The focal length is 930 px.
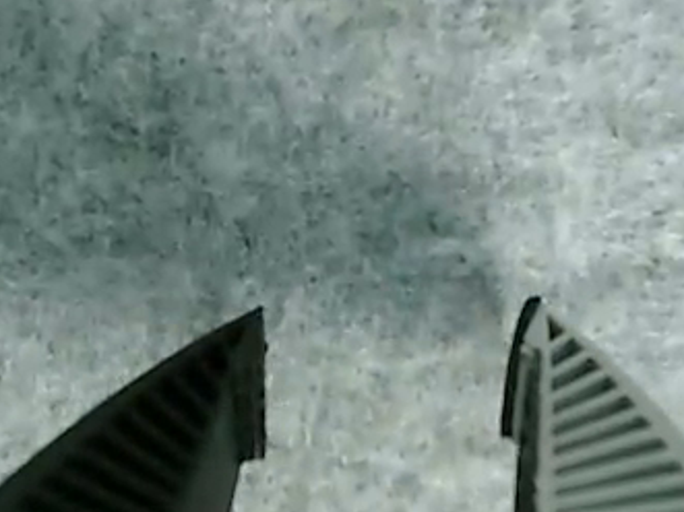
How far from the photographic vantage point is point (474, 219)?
0.415ft

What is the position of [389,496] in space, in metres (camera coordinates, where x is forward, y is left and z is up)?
(0.138, -0.007, -0.035)

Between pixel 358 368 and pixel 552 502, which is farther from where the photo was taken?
pixel 358 368

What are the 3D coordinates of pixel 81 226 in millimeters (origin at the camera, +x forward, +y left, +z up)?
(126, 36, 4)

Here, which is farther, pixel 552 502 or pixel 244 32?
pixel 244 32

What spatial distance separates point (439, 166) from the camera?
0.12 metres

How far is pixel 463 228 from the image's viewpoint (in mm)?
127

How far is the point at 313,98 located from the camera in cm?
12.2

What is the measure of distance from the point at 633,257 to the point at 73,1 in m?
0.08

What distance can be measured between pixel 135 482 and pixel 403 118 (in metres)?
0.06

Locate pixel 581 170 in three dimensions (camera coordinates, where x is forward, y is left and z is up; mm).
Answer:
(125, -32, 11)

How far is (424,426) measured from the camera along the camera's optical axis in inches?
5.30

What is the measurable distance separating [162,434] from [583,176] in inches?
2.52

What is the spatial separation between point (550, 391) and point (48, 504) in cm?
5.5

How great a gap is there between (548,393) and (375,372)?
0.102 feet

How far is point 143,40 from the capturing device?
0.12 metres

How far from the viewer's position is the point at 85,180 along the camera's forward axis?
0.409 ft

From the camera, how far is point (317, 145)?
0.12 meters

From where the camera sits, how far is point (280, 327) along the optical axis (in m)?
0.13

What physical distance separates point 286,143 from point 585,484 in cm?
5.7

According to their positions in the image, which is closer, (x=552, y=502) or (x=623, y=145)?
(x=552, y=502)
